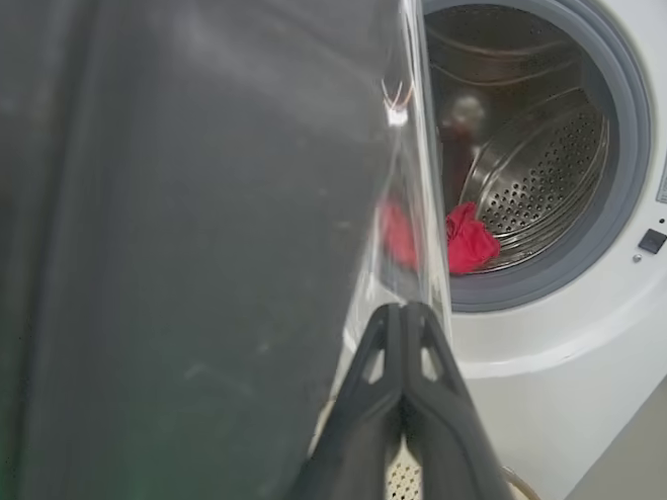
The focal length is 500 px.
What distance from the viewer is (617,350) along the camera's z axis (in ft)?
1.633

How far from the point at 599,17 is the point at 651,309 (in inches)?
11.50

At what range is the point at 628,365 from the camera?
19.80 inches

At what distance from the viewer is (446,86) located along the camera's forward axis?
79.1cm

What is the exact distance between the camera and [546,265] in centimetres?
50.5

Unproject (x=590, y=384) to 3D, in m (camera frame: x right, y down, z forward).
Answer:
(0.293, 0.154, 0.521)

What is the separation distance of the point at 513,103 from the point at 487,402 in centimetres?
47.3

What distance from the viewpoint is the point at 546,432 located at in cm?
56.2

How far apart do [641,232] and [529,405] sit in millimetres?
236

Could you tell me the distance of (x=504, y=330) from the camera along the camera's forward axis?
0.542m

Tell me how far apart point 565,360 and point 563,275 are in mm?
99

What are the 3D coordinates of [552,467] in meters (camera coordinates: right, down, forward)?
(0.277, 0.278, 0.581)

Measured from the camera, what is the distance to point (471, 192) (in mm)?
818

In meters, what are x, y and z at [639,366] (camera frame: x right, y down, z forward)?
(0.339, 0.130, 0.500)

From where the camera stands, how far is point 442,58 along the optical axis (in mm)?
760

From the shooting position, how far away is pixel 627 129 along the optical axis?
17.03 inches
